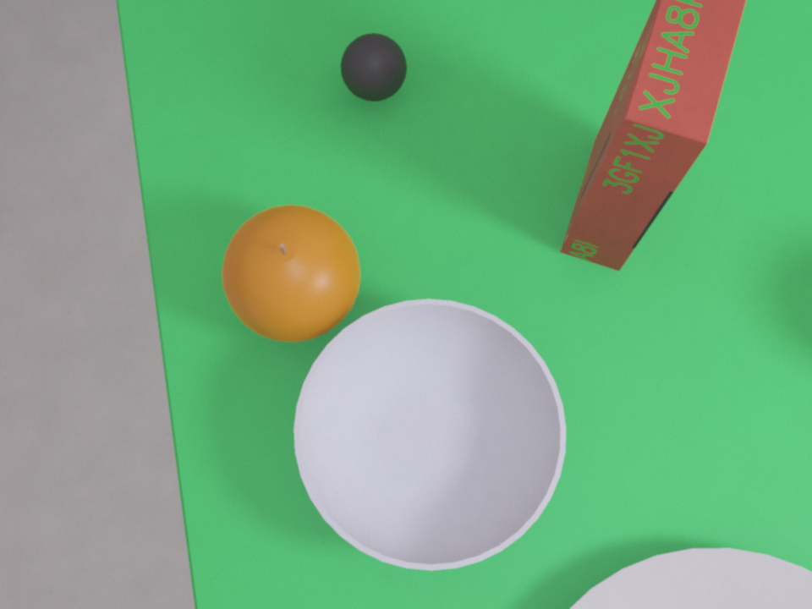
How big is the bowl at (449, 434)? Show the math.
Actual size ≈ 14.8 cm
Opposite edges: (294, 434), (565, 434)
Size in pixels = 565 - 294 = 271 px
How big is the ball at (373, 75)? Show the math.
Actual size ≈ 4.2 cm
Opposite edges: (373, 33), (373, 101)
Size in pixels = 101 - 33 = 68 px
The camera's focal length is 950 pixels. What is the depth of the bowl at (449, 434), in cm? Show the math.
Depth = focal length · actual size / size in pixels = 950 · 14.8 / 271 = 51.9 cm
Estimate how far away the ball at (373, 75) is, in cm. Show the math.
Depth = focal length · actual size / size in pixels = 950 · 4.2 / 68 = 58.7 cm
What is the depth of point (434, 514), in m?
0.548
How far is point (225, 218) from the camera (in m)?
0.607
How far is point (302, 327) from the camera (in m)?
0.533
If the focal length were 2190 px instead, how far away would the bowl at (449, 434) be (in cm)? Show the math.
Depth = focal length · actual size / size in pixels = 2190 · 14.8 / 271 = 119.6 cm
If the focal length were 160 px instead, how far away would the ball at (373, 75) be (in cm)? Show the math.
Depth = focal length · actual size / size in pixels = 160 · 4.2 / 68 = 9.9 cm
